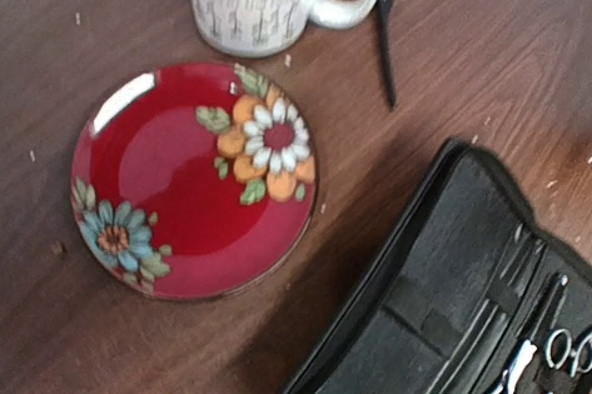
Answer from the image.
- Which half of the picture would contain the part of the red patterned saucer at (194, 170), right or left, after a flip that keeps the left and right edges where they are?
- left
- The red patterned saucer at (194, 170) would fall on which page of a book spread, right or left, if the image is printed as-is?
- left
